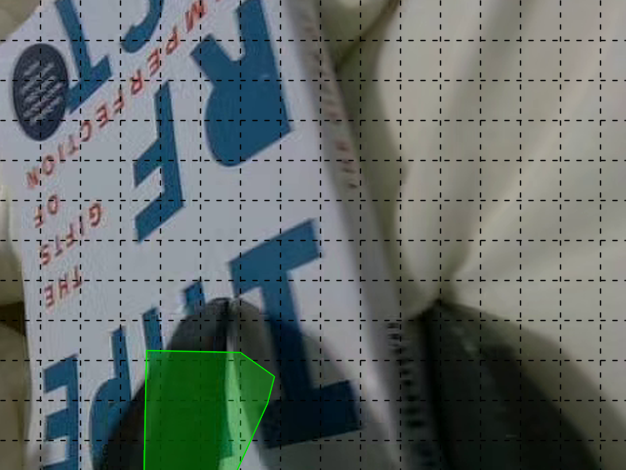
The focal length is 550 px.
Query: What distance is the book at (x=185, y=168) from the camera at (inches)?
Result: 5.1 in.
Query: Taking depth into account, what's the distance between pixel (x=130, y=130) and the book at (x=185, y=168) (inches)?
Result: 1.1 in.
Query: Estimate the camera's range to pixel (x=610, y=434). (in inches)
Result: 3.4 in.
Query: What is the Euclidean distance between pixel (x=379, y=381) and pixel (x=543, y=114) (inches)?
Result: 2.1 in.
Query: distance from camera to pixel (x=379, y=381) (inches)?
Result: 3.6 in.
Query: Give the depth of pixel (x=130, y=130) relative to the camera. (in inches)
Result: 5.7 in.
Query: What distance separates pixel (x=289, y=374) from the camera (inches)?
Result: 4.0 in.
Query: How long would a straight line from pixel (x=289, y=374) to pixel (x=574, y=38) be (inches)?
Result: 3.0 in.
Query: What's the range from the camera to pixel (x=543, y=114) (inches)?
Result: 3.7 in.
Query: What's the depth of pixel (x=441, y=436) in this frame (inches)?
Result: 3.6 in.
